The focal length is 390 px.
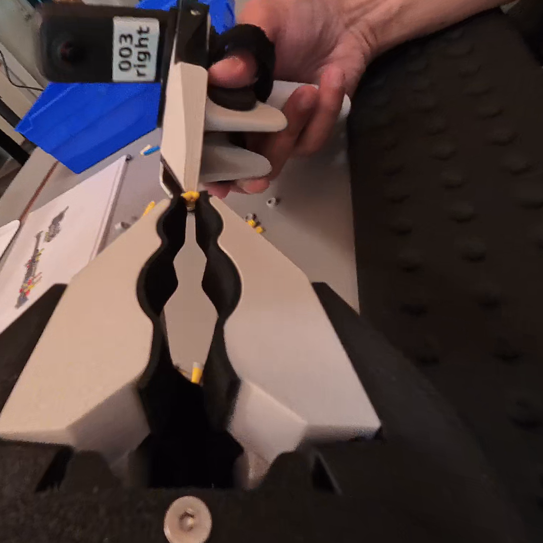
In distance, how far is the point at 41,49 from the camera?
20.5 cm

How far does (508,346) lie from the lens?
0.508 ft

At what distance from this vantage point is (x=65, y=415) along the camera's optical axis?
0.202ft

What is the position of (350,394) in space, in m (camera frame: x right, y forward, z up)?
(0.012, 0.076, -0.022)

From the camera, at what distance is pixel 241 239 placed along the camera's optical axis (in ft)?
0.368

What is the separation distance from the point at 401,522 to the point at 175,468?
0.145 m

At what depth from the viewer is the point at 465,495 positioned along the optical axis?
0.065 meters

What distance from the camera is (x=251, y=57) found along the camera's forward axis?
7.28 inches

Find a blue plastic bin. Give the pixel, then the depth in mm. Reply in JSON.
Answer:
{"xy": [102, 117], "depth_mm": 457}

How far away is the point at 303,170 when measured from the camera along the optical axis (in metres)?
0.296

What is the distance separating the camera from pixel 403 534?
0.055 metres

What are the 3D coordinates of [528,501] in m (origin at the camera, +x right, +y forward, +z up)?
(0.067, 0.130, -0.063)
